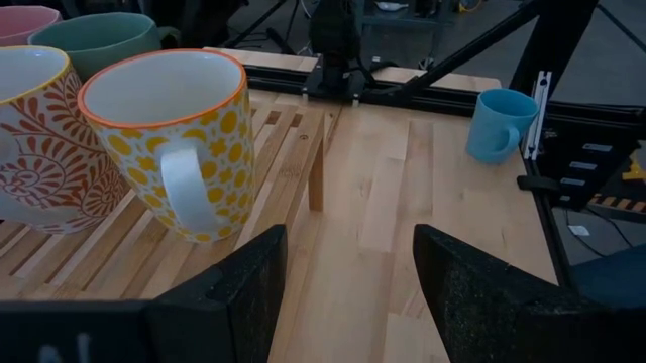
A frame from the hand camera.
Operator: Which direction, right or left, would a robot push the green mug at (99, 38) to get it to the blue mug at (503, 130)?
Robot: right
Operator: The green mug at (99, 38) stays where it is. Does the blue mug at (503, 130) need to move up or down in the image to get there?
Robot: up
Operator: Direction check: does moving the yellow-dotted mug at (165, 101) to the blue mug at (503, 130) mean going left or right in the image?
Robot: right
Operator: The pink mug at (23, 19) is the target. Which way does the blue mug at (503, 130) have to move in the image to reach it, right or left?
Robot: left
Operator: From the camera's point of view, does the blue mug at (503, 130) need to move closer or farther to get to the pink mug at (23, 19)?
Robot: closer
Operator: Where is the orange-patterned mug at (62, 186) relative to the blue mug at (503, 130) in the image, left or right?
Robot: left
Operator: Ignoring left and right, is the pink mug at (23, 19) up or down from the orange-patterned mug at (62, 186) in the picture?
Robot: up
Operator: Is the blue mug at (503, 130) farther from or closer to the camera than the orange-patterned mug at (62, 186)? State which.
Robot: farther
